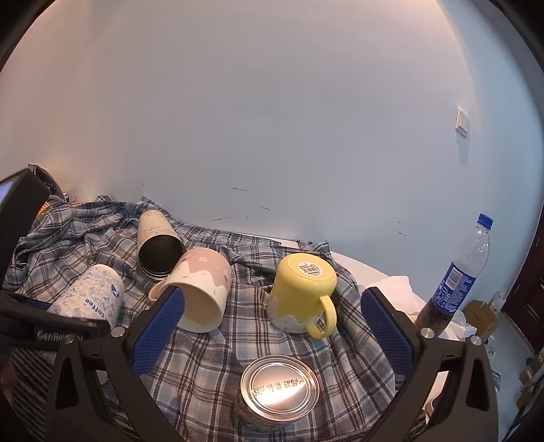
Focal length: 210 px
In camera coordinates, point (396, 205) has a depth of 55 cm.
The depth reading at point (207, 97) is 40 cm.
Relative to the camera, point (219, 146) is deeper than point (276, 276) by 17 cm.
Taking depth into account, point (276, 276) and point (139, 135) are 47 cm apart.
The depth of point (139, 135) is 41 cm.
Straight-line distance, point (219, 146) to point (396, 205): 53 cm.
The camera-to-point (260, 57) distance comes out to 37 cm.
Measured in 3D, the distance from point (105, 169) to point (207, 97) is 35 cm.
